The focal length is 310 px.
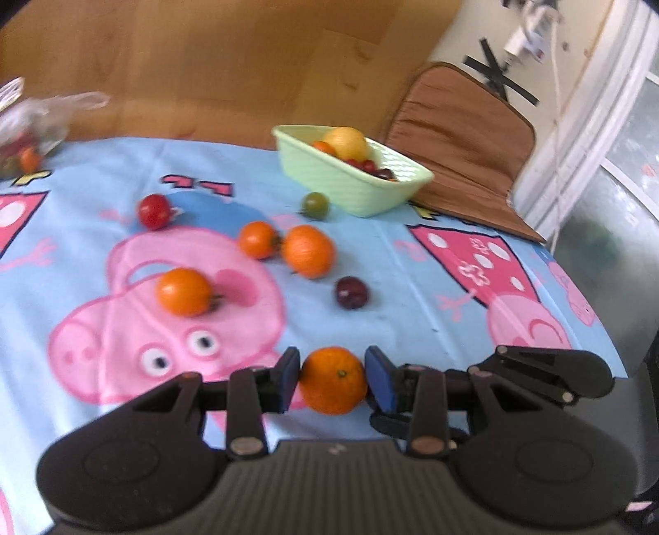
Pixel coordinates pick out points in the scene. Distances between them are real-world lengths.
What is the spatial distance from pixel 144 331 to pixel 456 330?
23.8cm

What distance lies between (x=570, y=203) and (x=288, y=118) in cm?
62.7

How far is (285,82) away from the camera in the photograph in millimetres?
377

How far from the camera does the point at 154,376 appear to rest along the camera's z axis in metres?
0.140

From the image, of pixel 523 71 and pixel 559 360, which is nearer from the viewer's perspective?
pixel 559 360

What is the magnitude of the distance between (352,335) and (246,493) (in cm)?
16.8

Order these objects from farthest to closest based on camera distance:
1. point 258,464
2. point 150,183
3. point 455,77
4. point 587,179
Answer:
point 587,179 > point 455,77 > point 150,183 > point 258,464

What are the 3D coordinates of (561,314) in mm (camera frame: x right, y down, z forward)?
(320, 44, 351)

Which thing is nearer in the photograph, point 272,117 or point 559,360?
point 559,360

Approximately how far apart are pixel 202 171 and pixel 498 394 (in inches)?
13.17

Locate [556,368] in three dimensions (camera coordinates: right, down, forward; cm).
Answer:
(13.6, 5.3, 14.9)

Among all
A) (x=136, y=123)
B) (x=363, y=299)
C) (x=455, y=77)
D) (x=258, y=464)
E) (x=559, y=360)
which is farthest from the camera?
(x=455, y=77)

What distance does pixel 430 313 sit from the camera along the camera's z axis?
0.254 m

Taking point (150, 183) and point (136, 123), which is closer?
point (150, 183)

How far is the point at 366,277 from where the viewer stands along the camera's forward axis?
0.258 metres

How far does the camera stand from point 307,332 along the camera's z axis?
0.653 ft

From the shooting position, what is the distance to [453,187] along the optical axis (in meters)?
0.533

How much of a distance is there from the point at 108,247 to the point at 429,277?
28.5 cm

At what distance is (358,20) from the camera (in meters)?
0.311

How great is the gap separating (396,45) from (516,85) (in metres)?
0.288

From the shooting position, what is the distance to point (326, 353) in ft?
0.476

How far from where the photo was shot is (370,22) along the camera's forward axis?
31.6 centimetres

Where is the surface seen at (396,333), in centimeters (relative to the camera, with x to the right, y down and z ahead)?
(4.5, 3.8, 22.5)
